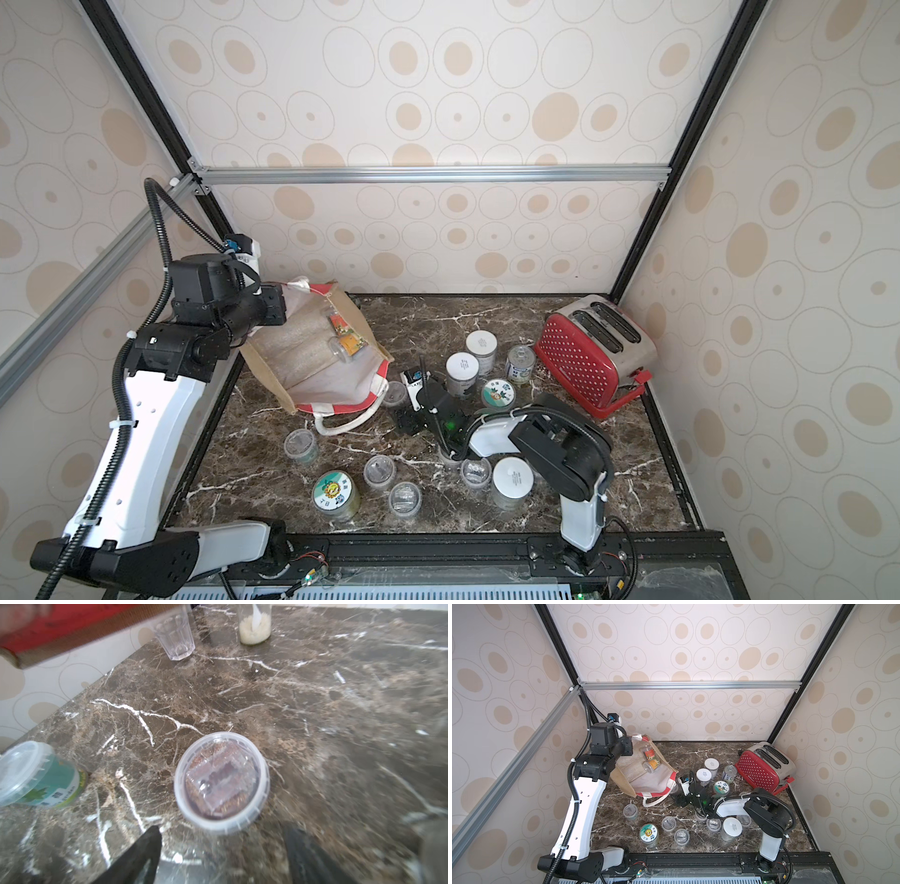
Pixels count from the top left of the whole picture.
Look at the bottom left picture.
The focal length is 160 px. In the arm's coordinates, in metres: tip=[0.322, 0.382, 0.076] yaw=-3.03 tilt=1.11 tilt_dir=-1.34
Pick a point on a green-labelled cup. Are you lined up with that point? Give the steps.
Green-labelled cup: pixel (41, 775)
Going straight down, the gripper lands at: (239, 844)
Error right in the image ~ -0.208 m
Error up in the image ~ 0.059 m
Image right, in the arm's axes = (cos(yaw), sin(yaw)) = (cos(-3.03), sin(-3.03)) = (-0.994, -0.111)
Image up, in the arm's axes = (-sin(yaw), cos(yaw)) = (0.111, -0.994)
Move = error right * image right + error up * image up = -0.208 * (-0.994, -0.111) + 0.059 * (0.111, -0.994) = (0.213, -0.036) m
Goal = tip + move = (0.322, 0.382) + (0.213, -0.036) = (0.535, 0.346) m
Length of the move = sqrt(0.213**2 + (-0.036)**2) = 0.216 m
Lined up (within 0.02 m)? 0.216 >= 0.02, so no
